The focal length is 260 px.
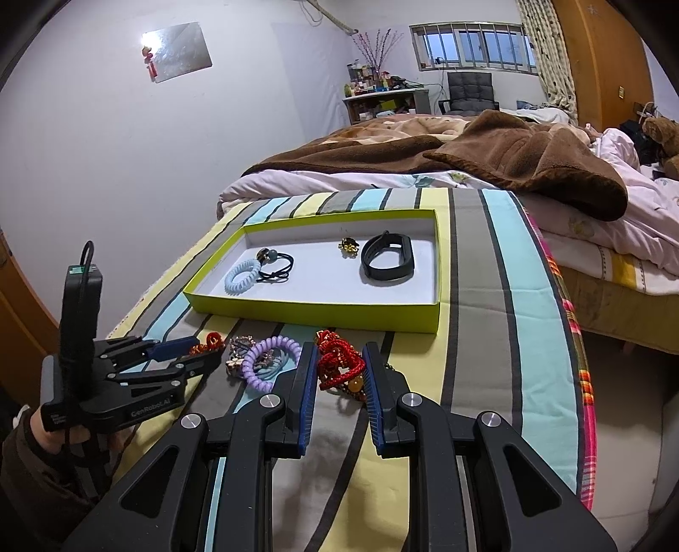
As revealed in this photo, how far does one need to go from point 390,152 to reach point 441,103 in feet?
5.687

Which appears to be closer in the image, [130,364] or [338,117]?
[130,364]

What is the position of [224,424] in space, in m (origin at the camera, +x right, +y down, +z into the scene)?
(-0.035, 0.044, 0.068)

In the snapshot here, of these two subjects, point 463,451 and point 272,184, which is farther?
point 272,184

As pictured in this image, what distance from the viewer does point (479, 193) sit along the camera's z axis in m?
0.358

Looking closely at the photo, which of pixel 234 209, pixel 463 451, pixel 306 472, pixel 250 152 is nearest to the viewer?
pixel 463 451

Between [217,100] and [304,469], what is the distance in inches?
68.44

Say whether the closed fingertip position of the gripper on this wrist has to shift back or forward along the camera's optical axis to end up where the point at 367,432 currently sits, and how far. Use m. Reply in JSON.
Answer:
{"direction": "forward", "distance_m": 0.022}

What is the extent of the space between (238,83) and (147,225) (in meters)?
1.055

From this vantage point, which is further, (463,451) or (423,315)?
(423,315)

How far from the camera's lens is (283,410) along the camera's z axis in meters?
0.073

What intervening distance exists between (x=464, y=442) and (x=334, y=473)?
0.110m

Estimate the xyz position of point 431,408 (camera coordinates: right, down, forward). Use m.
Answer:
(0.029, 0.037, 0.070)

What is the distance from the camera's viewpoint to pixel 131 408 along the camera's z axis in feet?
0.378

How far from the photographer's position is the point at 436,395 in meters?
0.158

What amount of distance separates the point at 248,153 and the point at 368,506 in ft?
5.821

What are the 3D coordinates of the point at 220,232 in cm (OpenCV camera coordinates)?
(-23.3, -10.6, 47.6)

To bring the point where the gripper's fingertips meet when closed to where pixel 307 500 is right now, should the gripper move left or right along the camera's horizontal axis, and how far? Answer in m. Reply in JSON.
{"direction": "left", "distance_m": 0.020}

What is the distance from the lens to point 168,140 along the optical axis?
101.0 centimetres

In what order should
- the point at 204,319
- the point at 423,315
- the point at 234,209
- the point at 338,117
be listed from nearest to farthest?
the point at 423,315 < the point at 204,319 < the point at 234,209 < the point at 338,117

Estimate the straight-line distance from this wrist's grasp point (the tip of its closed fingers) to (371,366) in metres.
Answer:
0.036

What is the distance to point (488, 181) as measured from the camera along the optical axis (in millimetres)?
457

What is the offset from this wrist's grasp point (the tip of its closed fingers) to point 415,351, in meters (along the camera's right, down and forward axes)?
(0.059, 0.015, 0.061)

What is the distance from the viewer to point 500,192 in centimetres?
34.2

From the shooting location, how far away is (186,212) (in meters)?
1.229

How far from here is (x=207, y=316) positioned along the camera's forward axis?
0.285 meters

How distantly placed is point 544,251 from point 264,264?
1.123 ft
